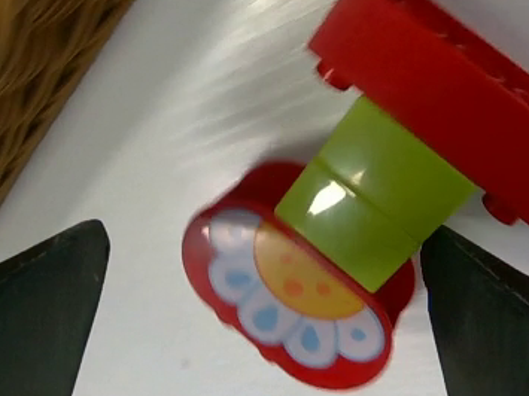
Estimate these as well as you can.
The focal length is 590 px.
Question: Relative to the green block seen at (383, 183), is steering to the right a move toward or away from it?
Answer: toward

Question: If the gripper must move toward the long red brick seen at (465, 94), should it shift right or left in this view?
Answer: right

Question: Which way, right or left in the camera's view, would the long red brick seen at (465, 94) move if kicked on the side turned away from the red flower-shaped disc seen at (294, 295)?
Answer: left

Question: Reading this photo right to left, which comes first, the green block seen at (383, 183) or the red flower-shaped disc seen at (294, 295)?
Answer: the green block

